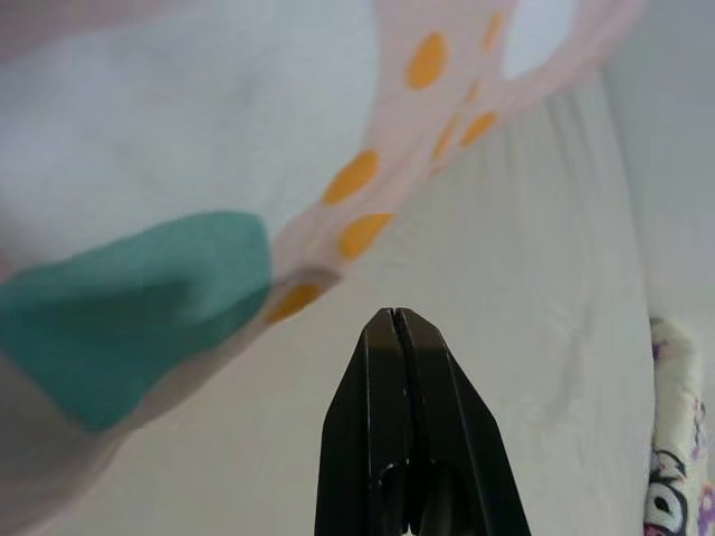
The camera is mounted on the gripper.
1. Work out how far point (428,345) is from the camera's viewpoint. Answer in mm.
85 mm
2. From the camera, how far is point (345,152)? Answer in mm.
105 mm
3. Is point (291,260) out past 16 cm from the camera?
no
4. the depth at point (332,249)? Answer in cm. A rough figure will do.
12 cm
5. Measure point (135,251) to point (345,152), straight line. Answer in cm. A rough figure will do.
5 cm
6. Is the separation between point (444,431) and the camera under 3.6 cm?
no
